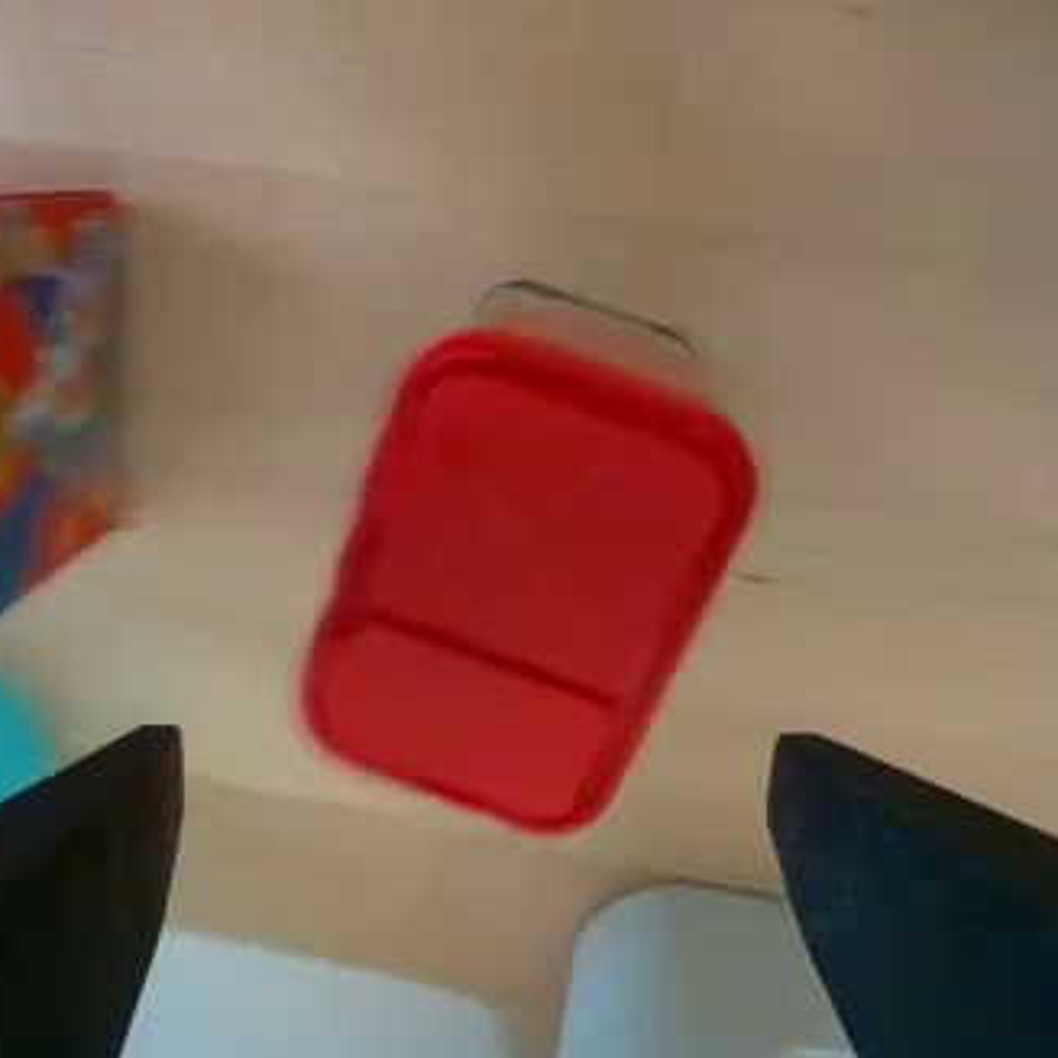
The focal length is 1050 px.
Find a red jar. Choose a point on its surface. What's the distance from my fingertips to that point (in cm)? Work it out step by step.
Where the fingertips would meet: at (472, 776), depth ~ 11.0 cm
Red jar: at (535, 580), depth ~ 13.6 cm
Forward = object depth - fingertip depth = 13.6 - 11.0 = 2.6 cm
Right of the fingertips ~ 1.1 cm
Down from the fingertips ~ -2.1 cm
Straight-line distance = sqrt(forward**2 + right**2 + down**2) = sqrt(2.6**2 + 1.1**2 + (-2.1)**2) = 3.5 cm
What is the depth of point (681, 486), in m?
0.13
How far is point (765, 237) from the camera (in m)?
0.19
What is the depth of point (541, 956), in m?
0.26
